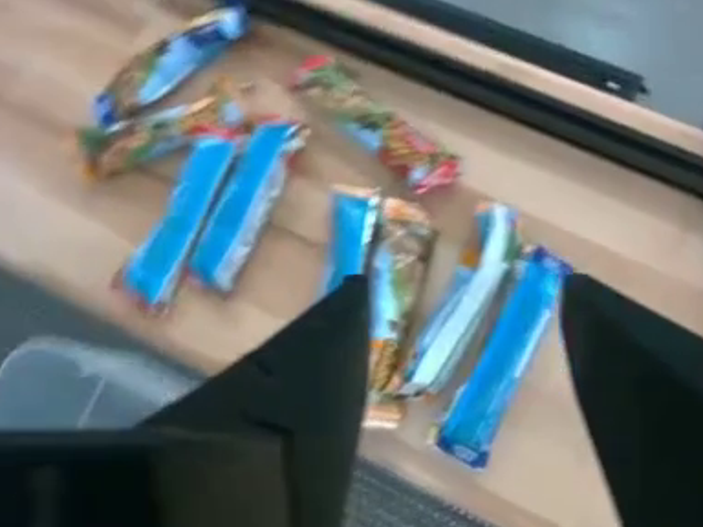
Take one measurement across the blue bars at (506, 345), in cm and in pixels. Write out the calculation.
Actual span ≈ 13.3 cm
Edge pixels: (456, 458), (548, 253)
Span in pixels = sqrt((548 - 456)^2 + (458 - 253)^2) = 225 px
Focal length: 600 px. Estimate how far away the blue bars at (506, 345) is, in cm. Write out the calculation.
Depth = focal length * actual span / span in pixels = 600 * 13.3 / 225 = 35.5 cm
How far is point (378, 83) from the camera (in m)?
0.414
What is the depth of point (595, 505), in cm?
34.3
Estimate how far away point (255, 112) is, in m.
0.412
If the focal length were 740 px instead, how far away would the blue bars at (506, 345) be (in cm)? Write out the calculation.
Depth = focal length * actual span / span in pixels = 740 * 13.3 / 225 = 43.7 cm
